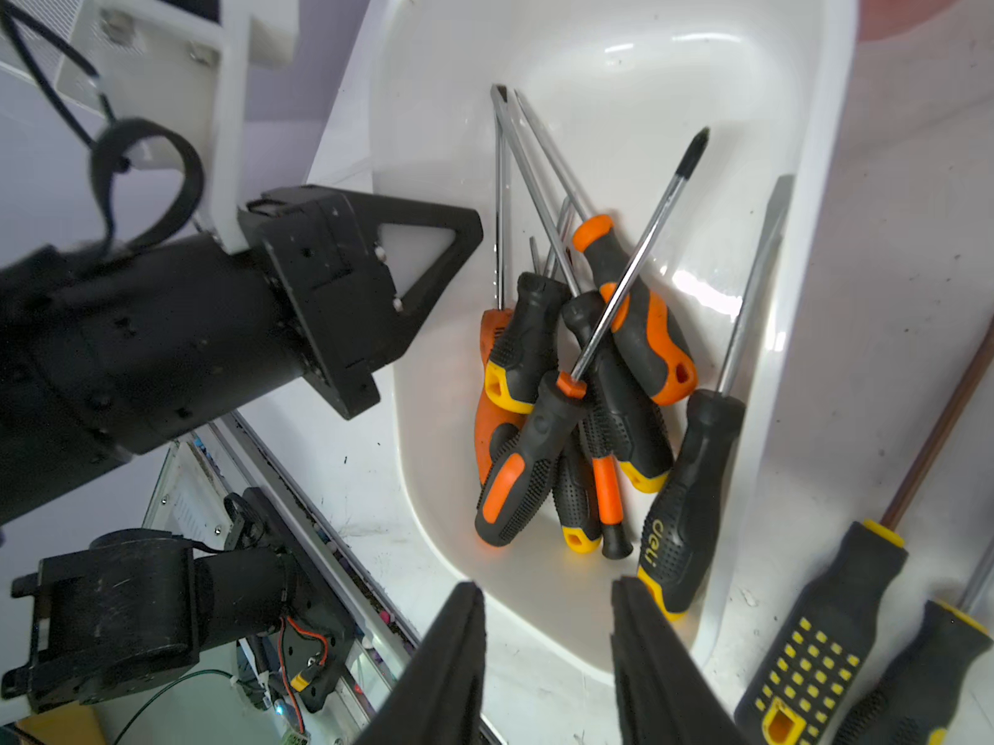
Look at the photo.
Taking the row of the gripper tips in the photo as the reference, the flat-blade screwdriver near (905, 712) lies below it.
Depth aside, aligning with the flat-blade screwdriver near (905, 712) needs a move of 12 centimetres to the right and 7 centimetres down.
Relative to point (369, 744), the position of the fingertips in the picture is higher.
